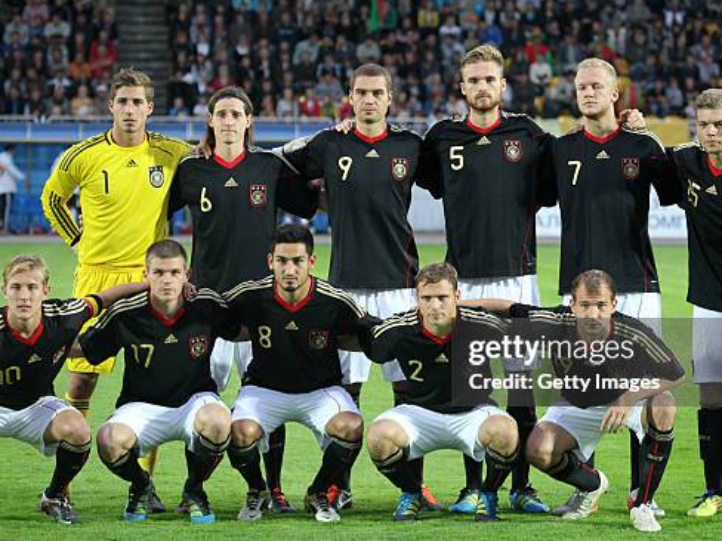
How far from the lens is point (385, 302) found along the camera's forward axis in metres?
14.8

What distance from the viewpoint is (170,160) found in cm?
1538

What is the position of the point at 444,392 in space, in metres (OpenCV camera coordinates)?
(0.40, 0.58, 13.76)

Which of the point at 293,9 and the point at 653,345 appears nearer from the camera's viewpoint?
the point at 653,345

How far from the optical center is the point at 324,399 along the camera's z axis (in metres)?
14.0

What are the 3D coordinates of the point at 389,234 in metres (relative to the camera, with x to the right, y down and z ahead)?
(0.15, -0.18, 14.70)

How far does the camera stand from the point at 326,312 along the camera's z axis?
14.1 metres

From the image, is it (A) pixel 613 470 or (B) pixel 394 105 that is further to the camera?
(B) pixel 394 105

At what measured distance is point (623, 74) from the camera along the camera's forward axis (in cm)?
5843

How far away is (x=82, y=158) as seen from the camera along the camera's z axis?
15541mm

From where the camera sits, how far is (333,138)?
49.2ft

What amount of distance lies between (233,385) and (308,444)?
446cm

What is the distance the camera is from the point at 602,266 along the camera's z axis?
1415cm

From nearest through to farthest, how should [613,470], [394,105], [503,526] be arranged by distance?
[503,526] → [613,470] → [394,105]

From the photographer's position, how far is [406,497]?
1365 centimetres

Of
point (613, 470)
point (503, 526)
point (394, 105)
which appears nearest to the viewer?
point (503, 526)

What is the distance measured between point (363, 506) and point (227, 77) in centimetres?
4220

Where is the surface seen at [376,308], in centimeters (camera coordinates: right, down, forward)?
(8, 19, 1477)

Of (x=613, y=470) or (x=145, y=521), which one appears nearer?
(x=145, y=521)

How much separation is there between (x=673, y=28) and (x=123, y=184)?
154ft

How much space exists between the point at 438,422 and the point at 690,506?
144 centimetres

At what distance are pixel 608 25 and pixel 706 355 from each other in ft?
157

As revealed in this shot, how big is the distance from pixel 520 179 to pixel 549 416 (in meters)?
1.41
